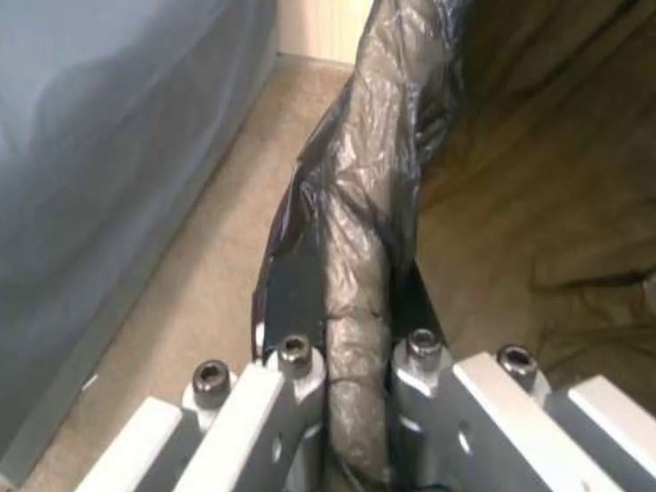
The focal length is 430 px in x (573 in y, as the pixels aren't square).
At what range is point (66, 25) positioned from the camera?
1.435 feet

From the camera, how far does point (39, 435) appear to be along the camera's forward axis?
50.2 cm

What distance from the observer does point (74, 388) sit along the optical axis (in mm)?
544

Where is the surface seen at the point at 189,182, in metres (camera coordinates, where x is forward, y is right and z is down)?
(0.610, -0.200, -0.068)

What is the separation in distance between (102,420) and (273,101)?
1.812 feet

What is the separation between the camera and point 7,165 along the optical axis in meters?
0.342

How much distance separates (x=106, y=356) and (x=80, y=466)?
12.2 centimetres

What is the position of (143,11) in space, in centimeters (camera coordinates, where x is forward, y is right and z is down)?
(47.5, -21.2, -20.1)

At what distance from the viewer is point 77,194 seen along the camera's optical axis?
1.319 ft

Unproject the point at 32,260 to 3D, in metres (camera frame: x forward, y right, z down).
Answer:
(0.368, -0.265, 0.010)

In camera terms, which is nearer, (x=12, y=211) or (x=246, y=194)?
(x=12, y=211)

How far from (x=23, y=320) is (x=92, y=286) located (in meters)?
0.086

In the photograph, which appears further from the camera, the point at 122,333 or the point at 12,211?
the point at 122,333

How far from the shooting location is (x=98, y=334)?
1.835ft

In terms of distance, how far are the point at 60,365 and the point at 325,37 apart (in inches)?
27.93

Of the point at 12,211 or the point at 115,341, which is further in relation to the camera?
the point at 115,341

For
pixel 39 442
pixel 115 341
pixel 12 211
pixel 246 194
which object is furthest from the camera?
pixel 246 194

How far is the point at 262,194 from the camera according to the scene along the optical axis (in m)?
0.741

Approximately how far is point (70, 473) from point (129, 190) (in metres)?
0.268

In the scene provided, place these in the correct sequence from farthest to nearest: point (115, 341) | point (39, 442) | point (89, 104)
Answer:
point (115, 341) > point (39, 442) > point (89, 104)

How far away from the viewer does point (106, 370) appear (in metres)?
0.582

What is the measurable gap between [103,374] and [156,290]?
0.117m

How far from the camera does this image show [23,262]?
35.9 cm
